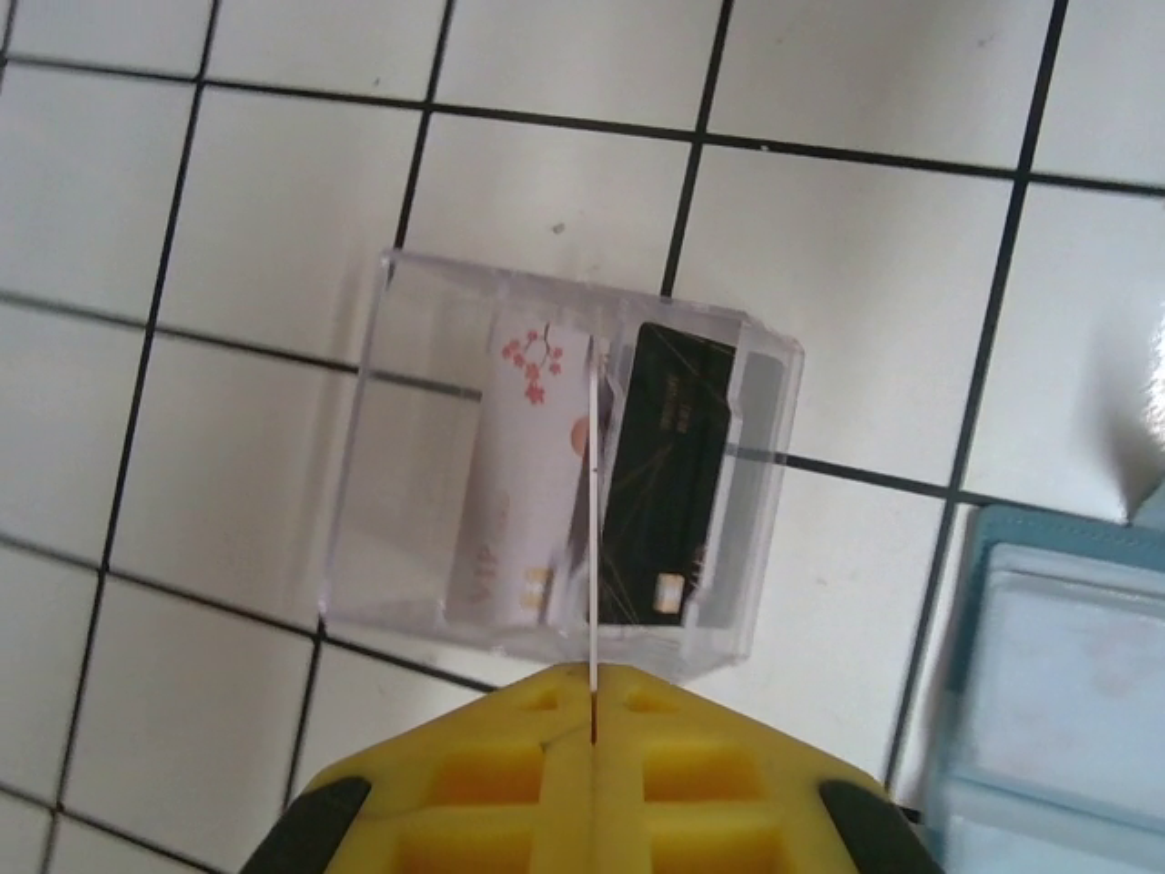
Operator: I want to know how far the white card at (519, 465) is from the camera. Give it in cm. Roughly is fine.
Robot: 20 cm
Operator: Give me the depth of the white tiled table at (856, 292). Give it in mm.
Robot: 228 mm
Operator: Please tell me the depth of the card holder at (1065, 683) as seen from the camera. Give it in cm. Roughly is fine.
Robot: 20 cm
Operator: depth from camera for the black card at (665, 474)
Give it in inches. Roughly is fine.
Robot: 8 in
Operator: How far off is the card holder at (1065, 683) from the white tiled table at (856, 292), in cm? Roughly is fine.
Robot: 13 cm
